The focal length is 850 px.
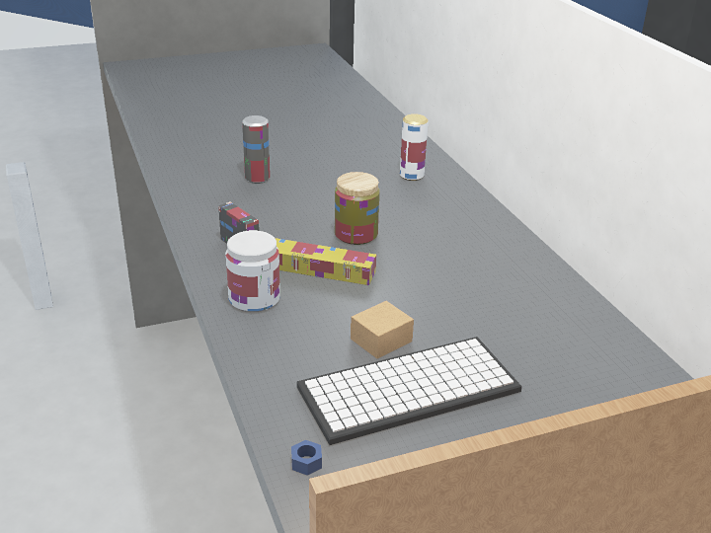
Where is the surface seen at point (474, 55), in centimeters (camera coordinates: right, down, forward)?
(27.4, -48.5, 196.0)

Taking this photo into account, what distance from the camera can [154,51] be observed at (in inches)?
96.63

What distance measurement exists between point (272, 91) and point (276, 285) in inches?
39.53

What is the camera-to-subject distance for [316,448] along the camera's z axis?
110.5 cm

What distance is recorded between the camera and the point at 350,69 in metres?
2.424

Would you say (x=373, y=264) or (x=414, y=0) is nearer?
(x=373, y=264)

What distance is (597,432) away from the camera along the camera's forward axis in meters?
0.877

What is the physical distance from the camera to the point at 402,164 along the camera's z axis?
1.816 metres

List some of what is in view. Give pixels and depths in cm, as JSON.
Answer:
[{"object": "keyboard", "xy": [405, 389], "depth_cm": 121.6}, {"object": "box", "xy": [381, 329], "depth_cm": 129.2}, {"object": "can", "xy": [256, 149], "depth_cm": 175.2}]

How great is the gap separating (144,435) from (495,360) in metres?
1.479

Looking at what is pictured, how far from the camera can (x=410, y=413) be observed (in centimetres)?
117.8

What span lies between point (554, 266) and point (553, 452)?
71.9 centimetres

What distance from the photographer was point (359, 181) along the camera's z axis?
1.559 metres

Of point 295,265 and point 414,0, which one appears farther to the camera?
point 414,0

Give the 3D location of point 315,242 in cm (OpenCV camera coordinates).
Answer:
(-7.5, -4.5, 159.6)

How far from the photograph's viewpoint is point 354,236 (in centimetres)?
157.6

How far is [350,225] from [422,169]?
1.060 ft

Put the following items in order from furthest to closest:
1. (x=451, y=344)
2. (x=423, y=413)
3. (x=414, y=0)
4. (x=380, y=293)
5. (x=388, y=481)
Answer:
(x=414, y=0), (x=380, y=293), (x=451, y=344), (x=423, y=413), (x=388, y=481)
